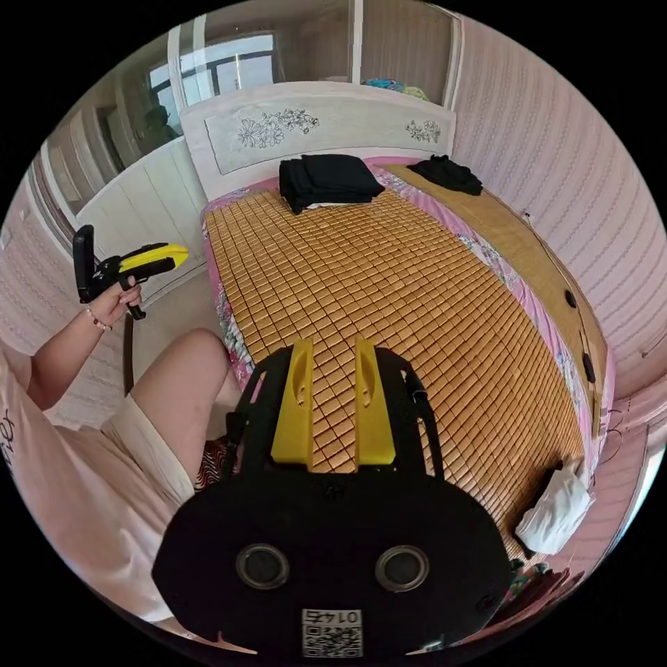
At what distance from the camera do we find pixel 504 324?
20.22 inches

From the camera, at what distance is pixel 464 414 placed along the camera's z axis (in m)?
0.40

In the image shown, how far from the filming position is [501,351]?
0.47m

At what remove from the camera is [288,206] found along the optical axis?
731 mm

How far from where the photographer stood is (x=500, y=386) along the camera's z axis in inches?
16.71

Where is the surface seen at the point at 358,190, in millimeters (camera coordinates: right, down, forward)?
(105, -610, 660)

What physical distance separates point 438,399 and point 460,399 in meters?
0.07

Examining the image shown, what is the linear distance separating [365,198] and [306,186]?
0.845 ft

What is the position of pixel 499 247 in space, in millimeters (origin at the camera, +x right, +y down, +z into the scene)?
(852, -468, 715)

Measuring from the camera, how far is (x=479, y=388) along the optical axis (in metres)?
0.42

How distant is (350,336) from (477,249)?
75.0 centimetres

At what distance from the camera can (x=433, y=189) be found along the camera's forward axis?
94.1 cm

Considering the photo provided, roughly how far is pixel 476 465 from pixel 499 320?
460 mm

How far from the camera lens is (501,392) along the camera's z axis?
41.8cm

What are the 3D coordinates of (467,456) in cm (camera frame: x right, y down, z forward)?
(31.7, 27.5, 34.9)

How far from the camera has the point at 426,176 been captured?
1026 millimetres

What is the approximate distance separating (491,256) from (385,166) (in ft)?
3.40
